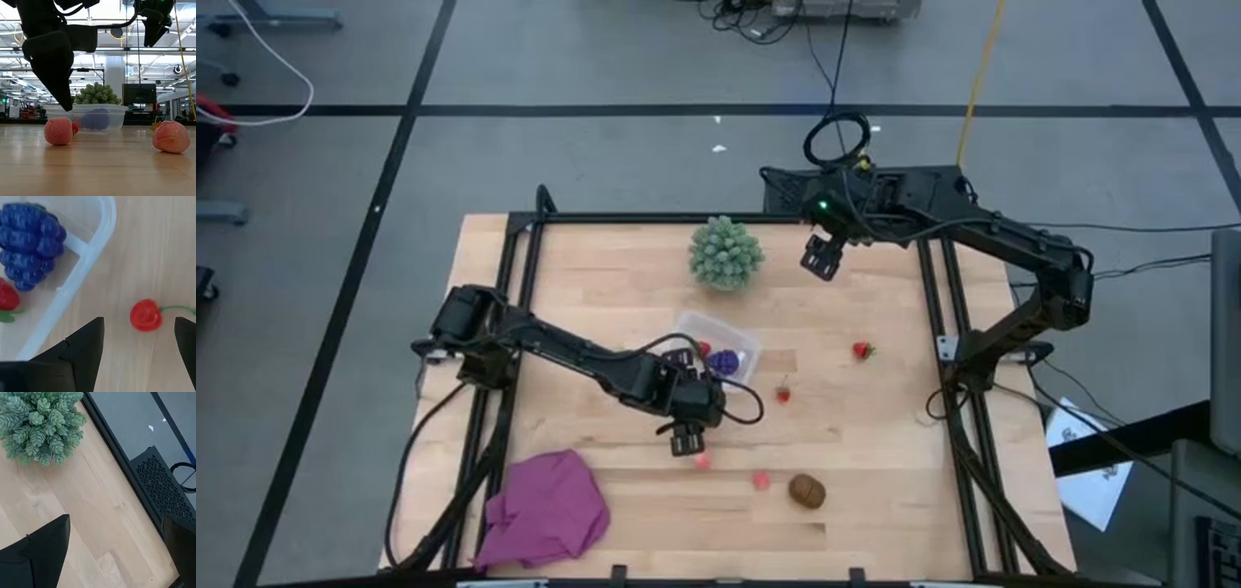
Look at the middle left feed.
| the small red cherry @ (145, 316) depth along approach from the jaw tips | 24 millimetres |
